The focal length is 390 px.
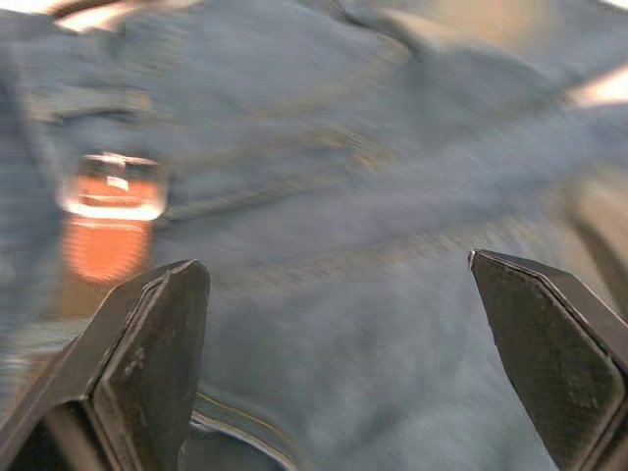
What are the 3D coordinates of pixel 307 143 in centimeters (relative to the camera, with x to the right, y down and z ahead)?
(-0.4, -5.4, 23.5)

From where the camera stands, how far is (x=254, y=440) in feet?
0.51

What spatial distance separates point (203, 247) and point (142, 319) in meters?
0.12

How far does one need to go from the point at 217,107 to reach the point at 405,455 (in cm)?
22.1

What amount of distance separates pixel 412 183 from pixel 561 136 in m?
0.10

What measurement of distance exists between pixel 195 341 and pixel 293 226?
0.376 ft

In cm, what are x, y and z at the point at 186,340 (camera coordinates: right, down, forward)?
(-2.7, 2.3, 8.1)

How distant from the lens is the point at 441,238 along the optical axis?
204 mm

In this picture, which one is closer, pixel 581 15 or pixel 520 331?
pixel 520 331

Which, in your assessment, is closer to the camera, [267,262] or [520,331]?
[520,331]

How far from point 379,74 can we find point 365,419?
0.22 m

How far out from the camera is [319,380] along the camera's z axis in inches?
6.47

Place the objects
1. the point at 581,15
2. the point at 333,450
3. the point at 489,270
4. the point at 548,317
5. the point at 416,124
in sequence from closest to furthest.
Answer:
the point at 548,317 < the point at 489,270 < the point at 333,450 < the point at 416,124 < the point at 581,15

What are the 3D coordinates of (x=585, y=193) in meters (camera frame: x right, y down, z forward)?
(0.155, -0.022, 0.217)

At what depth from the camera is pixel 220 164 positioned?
8.64 inches

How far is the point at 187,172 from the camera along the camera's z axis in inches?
8.18

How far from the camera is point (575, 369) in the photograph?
0.210ft

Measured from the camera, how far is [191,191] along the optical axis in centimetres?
20.1

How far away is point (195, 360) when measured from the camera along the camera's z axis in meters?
0.09

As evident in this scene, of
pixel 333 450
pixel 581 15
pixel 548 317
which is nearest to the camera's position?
pixel 548 317

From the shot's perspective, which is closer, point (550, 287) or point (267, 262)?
point (550, 287)

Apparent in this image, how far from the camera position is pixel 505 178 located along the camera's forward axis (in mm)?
217

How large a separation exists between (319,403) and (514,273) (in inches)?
4.24
